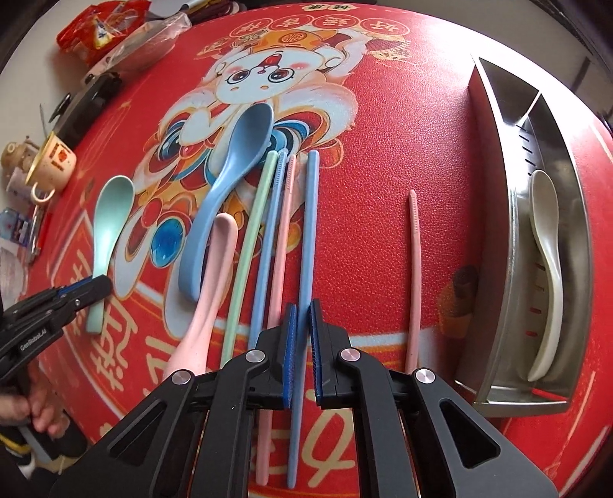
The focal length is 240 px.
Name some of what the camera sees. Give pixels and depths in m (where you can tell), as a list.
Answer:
- red counter (383,161): 0.144 m
- lone pink chopstick (414,268): 0.121 m
- white spoon (546,245)
- pink spoon (213,276): 0.137 m
- green chopstick (249,245): 0.140 m
- blue spoon (230,180): 0.143 m

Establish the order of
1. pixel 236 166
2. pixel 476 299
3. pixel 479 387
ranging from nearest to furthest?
1. pixel 479 387
2. pixel 476 299
3. pixel 236 166

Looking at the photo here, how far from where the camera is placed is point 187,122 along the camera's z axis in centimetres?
19.3

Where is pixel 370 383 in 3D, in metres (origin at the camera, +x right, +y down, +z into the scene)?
(0.021, 0.039, 0.063)

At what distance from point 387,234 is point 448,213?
0.045 meters

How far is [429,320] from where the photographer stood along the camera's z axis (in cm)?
11.5

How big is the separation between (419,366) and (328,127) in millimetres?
171

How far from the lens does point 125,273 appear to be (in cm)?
16.1

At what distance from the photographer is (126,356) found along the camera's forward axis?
0.142 m

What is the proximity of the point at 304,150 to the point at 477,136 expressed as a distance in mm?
146

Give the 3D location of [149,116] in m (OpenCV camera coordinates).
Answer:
(-0.196, -0.177, 0.219)

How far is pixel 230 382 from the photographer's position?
6.5 centimetres

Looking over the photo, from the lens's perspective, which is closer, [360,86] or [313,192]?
[313,192]

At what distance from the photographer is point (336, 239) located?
0.447 ft

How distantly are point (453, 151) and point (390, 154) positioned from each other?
0.170ft

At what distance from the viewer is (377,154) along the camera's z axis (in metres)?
0.146

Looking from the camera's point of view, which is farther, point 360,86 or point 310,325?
point 360,86

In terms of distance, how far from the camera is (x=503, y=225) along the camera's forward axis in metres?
0.091
